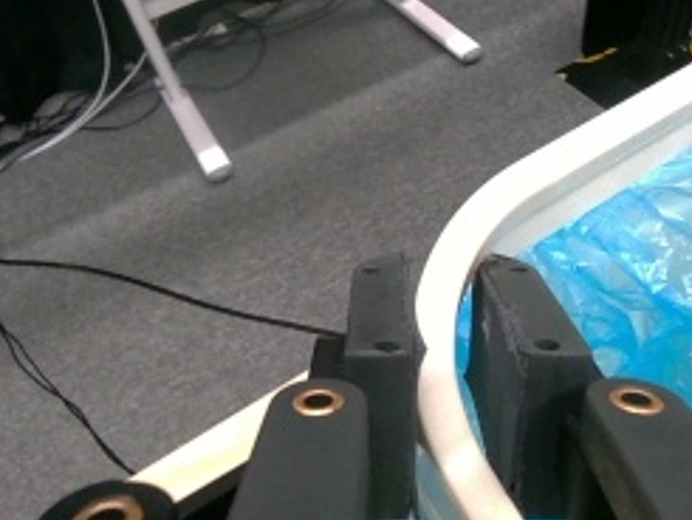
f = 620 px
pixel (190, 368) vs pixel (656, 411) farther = Pixel (190, 368)
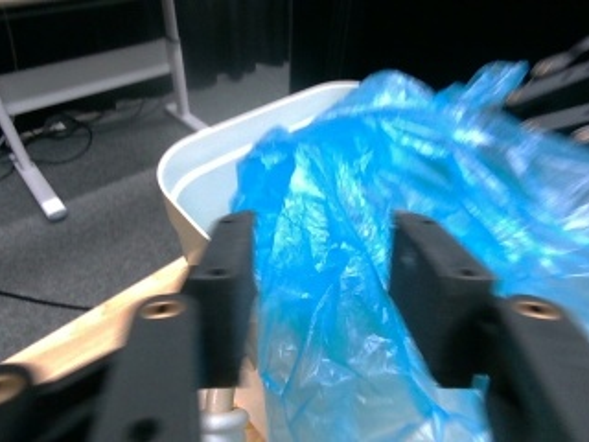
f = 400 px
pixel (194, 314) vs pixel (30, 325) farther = Pixel (30, 325)
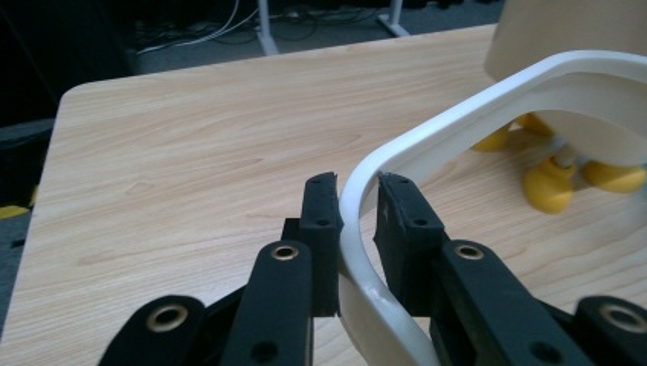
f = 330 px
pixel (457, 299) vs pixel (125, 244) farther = Pixel (125, 244)
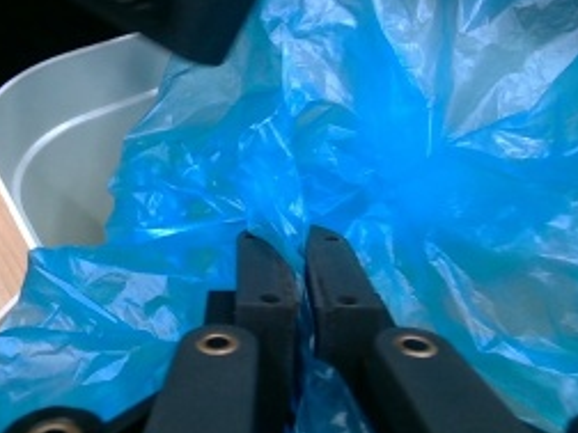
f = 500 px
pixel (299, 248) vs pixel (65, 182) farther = Pixel (65, 182)
